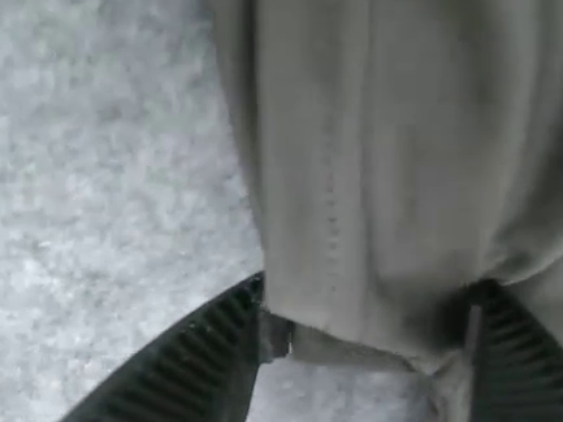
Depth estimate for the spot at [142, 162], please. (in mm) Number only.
107
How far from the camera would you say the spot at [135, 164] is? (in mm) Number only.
107
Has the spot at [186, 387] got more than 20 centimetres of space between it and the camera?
no
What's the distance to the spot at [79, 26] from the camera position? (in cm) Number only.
9.5
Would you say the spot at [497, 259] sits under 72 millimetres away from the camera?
no
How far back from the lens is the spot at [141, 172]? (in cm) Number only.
10.7
